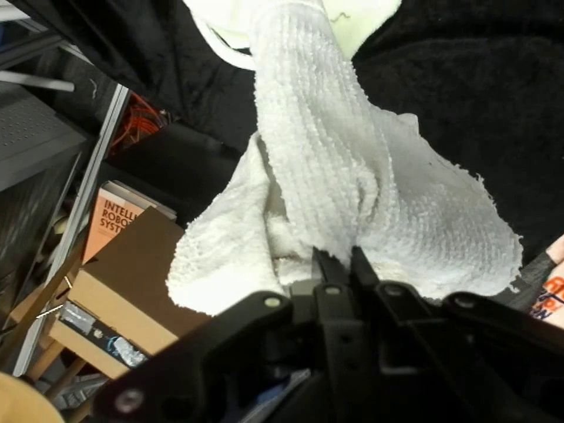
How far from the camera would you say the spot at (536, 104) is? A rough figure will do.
About 41 cm

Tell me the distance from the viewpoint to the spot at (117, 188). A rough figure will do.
About 99 cm

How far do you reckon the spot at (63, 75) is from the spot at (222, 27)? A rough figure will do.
About 120 cm

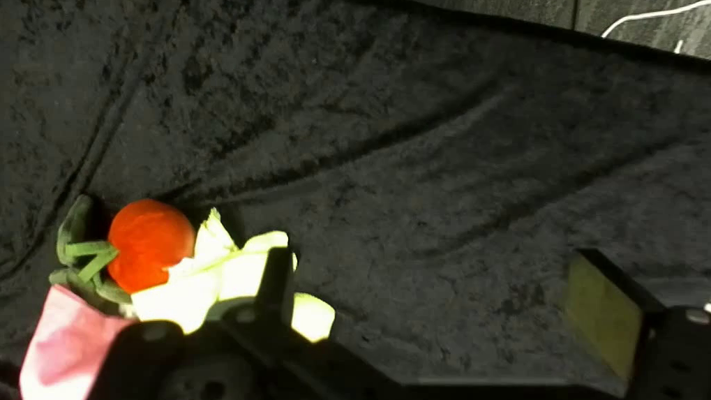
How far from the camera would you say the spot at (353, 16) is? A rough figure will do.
About 38 cm

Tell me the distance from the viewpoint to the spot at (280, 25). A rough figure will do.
About 39 cm

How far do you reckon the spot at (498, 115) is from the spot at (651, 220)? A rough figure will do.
About 15 cm

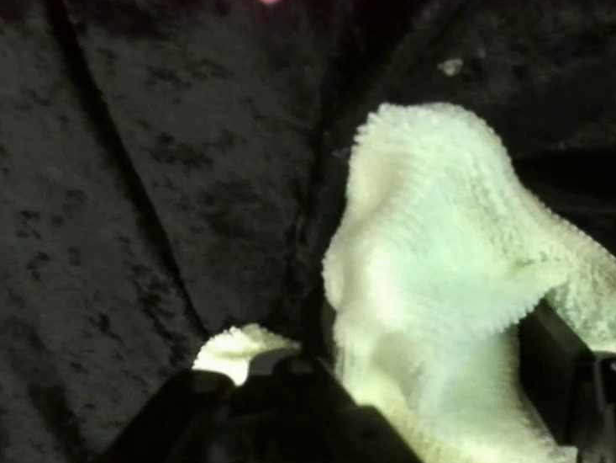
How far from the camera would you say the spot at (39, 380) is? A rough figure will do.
About 22 cm

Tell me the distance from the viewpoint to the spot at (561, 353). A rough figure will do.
About 14 cm

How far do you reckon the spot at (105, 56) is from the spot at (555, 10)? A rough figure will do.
About 11 cm

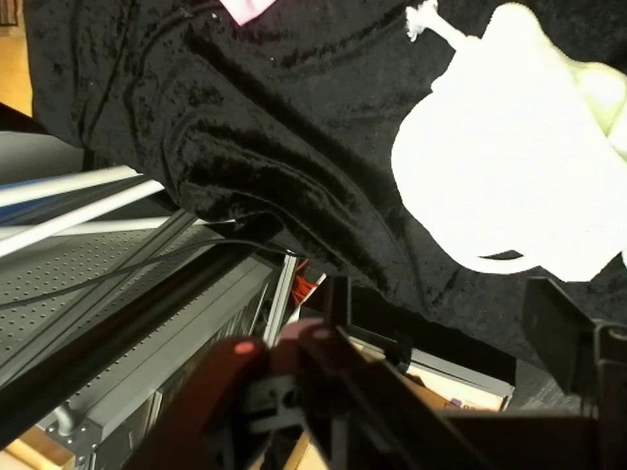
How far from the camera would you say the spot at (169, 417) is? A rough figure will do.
About 9 cm

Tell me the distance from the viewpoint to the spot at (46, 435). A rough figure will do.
About 92 cm

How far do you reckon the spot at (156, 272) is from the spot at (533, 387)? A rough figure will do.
About 121 cm

